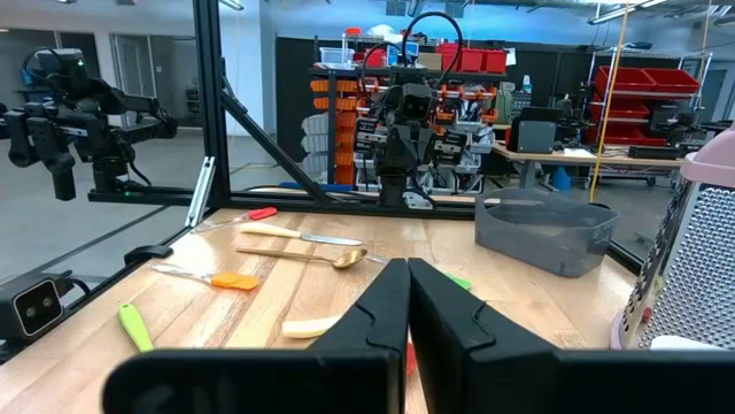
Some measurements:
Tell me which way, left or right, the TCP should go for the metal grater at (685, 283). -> The metal grater at (685, 283)? right.
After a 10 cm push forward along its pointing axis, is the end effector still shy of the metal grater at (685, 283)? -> yes
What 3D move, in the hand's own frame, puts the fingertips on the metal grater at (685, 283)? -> Move 24.7 cm right, 10.8 cm down and 16.7 cm forward.
